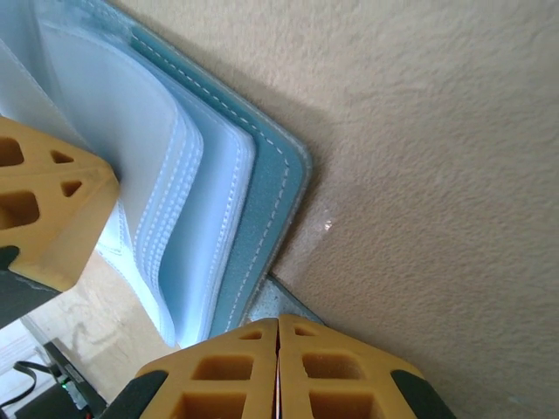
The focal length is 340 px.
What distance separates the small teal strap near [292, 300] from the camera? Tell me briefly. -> Around 8.9 centimeters.
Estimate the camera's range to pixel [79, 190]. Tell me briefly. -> I'd say 9.9 centimeters.
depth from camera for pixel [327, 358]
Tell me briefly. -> Depth: 7.2 centimeters.
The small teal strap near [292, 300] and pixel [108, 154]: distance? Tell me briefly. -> Looks like 7.5 centimeters.
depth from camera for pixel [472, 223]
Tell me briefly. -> Maybe 5.3 centimeters.
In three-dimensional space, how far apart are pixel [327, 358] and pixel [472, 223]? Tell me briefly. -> Roughly 4.0 centimeters.
